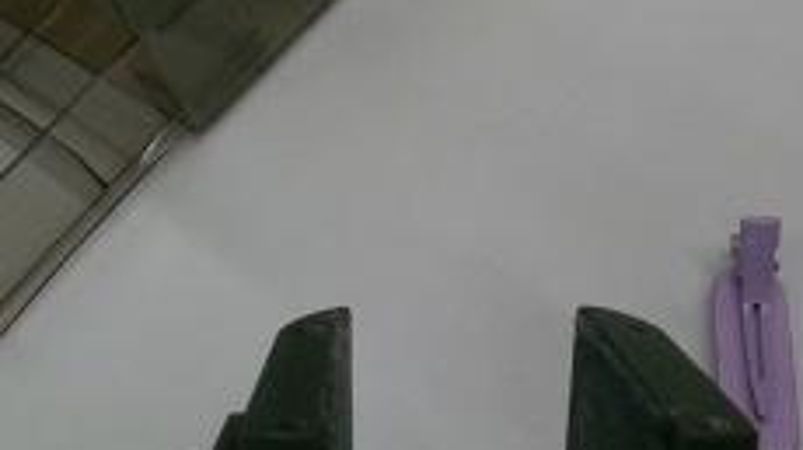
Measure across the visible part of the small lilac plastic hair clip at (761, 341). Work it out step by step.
Physical size ~ 1.5 cm
Opposite edges: (717, 345), (790, 339)
Size in pixels = sqrt((790 - 717)**2 + (345 - 339)**2) = 73 px
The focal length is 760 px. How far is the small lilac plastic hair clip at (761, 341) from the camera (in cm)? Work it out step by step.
Distance from the camera = focal length * physical size / size in pixels = 760 * 1.5 / 73 = 15.6 cm
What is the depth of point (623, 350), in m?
0.091
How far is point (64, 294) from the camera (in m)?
0.201
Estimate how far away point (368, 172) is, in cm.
20.2
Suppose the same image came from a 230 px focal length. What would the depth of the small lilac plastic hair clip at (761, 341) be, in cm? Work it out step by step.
Distance from the camera = focal length * physical size / size in pixels = 230 * 1.5 / 73 = 4.7 cm
